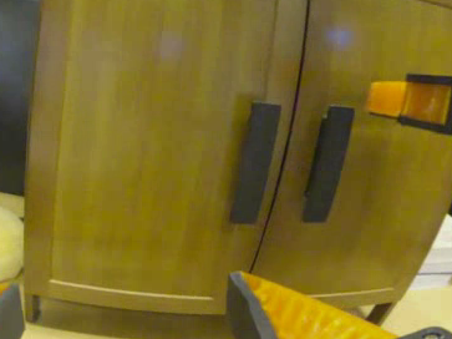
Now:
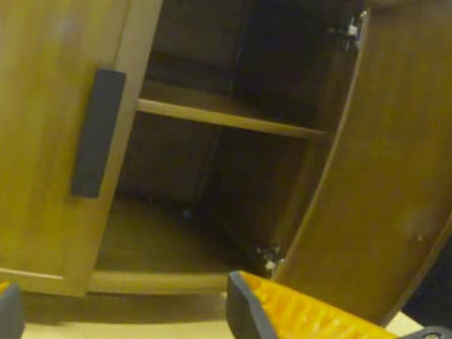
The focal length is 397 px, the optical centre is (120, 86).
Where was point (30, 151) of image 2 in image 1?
[189, 184]
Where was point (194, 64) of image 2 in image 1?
hidden
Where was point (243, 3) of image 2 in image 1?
hidden
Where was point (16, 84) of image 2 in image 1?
[173, 120]
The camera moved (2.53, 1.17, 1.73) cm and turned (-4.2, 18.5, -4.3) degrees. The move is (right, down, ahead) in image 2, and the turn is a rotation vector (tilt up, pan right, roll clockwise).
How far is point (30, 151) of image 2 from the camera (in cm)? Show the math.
In image 1: (189, 184)
Lens distortion: too large to triangulate
Depth ≈ 42.4 cm
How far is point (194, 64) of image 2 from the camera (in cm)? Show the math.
In image 1: hidden, so can't triangulate
Depth ≈ 80.0 cm
